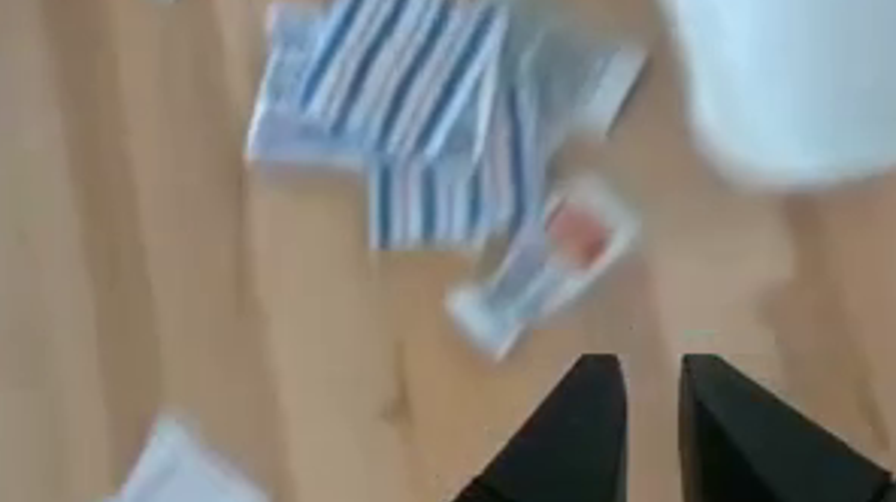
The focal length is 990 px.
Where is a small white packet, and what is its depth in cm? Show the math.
Position in the image: (585, 234)
Edges: (470, 340), (618, 196)
Size in the image = √((618 - 470)² + (340 - 196)²) = 206 px
Actual size ≈ 6.6 cm
Distance = focal length × actual size / size in the image = 990 × 6.6 / 206 = 31.7 cm
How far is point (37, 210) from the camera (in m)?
0.370
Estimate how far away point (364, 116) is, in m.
0.330
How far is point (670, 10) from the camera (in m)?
0.309
